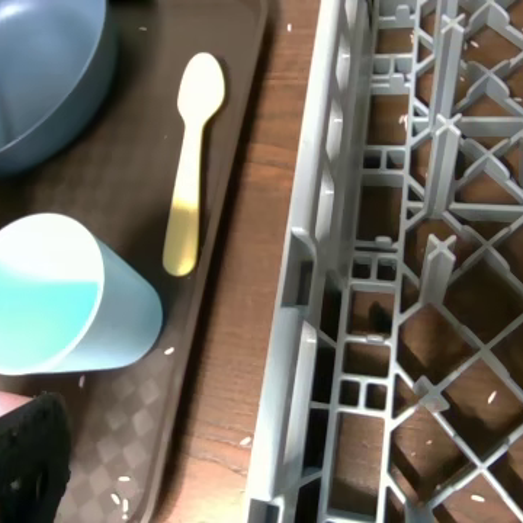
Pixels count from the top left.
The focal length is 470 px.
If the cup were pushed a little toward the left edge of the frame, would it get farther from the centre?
yes
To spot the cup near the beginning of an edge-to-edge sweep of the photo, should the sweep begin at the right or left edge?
left
